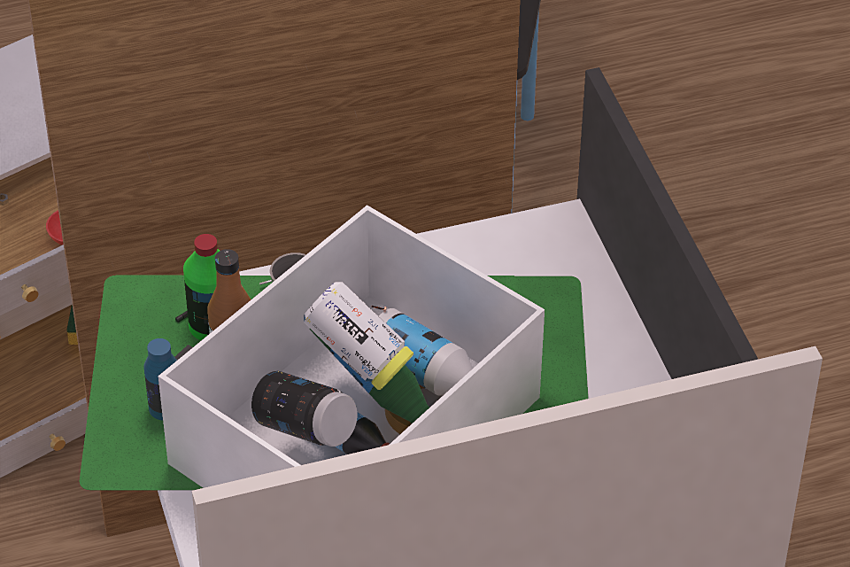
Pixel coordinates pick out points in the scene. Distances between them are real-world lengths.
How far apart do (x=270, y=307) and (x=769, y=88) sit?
217.8 cm

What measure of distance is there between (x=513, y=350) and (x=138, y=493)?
1278 millimetres

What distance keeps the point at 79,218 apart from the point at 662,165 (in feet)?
5.207

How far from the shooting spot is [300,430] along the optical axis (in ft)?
9.881

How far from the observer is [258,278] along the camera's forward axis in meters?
3.363

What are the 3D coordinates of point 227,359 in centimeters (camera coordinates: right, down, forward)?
(-25.5, 9.8, 310.8)

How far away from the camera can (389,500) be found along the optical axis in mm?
2676

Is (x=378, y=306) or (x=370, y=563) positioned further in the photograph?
(x=378, y=306)

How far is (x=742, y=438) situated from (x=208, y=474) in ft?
2.307

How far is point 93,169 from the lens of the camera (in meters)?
3.613

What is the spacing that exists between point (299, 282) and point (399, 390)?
0.201 metres

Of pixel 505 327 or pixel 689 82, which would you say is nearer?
pixel 505 327

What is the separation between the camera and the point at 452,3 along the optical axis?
3595mm

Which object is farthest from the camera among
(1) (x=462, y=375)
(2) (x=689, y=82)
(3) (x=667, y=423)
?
(2) (x=689, y=82)

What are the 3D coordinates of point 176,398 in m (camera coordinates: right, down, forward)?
(-0.310, 0.143, 3.008)

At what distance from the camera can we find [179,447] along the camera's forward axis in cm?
308.1

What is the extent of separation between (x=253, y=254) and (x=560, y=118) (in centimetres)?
130.7

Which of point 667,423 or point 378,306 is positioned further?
point 378,306

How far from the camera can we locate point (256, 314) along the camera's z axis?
3.113 m

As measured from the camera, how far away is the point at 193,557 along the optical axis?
3024 mm

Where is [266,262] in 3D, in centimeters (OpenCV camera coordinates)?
(-25.3, -3.3, 386.2)

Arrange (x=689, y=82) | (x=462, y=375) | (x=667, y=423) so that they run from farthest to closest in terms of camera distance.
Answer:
(x=689, y=82) > (x=462, y=375) > (x=667, y=423)

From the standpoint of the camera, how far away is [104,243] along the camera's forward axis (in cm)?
372.5
